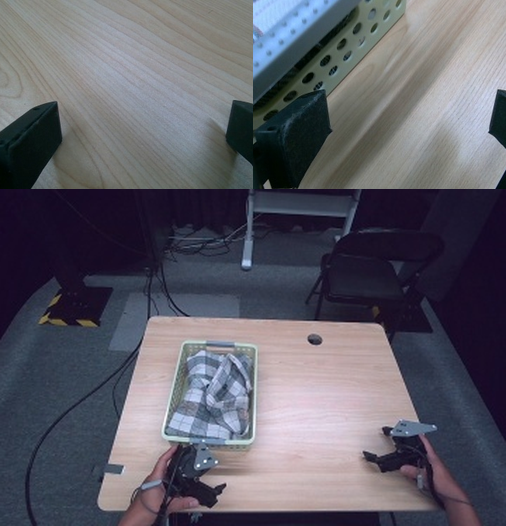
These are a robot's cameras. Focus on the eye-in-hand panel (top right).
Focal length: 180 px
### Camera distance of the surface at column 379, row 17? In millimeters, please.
139mm

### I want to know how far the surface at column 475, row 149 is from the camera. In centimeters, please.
13.0cm

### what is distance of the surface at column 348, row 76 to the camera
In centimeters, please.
16.0cm

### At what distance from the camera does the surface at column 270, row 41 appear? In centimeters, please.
7.2cm

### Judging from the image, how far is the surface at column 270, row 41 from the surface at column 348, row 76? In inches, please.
3.5in

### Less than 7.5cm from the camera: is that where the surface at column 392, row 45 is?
No

